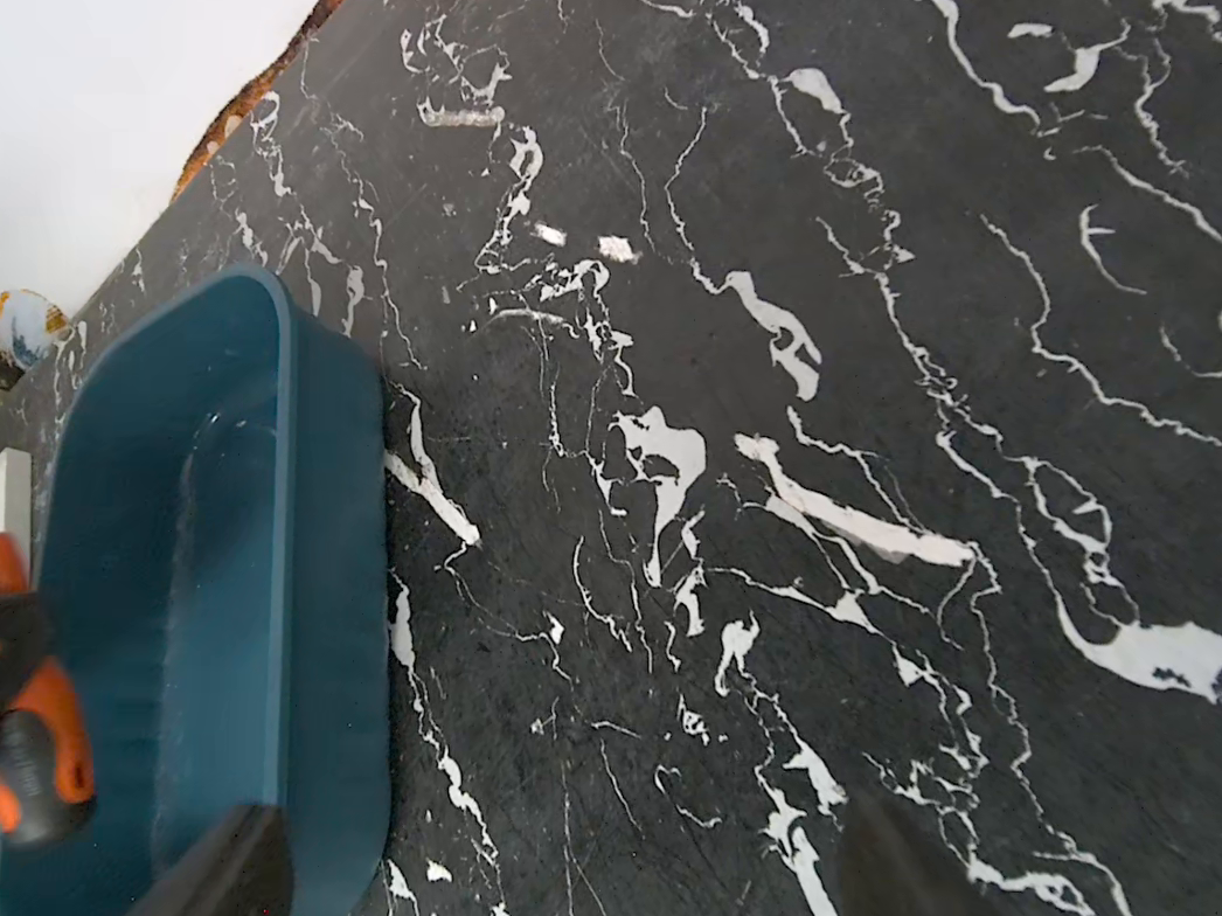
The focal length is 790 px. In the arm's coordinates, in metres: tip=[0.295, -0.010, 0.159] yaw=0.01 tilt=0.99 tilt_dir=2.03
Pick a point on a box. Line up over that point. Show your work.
Box: pixel (227, 609)
Where the gripper would land: (870, 790)
Gap right in the image: about -0.281 m
Gap up in the image: about 0.063 m
Image right, in the arm's axes = (cos(yaw), sin(yaw)) = (cos(0.01), sin(0.01)) = (1.000, 0.010)
Image up, in the arm's axes = (-sin(yaw), cos(yaw)) = (-0.010, 1.000)
Move = gap right * image right + gap up * image up = -0.281 * (1.000, 0.010) + 0.063 * (-0.010, 1.000) = (-0.282, 0.060) m
New position = tip + move = (0.295, -0.010) + (-0.282, 0.060) = (0.013, 0.050) m
Distance to move = sqrt((-0.282)^2 + 0.060^2) = 0.288 m
Already lined up (within 0.02 m)? 0.288 >= 0.02, so no
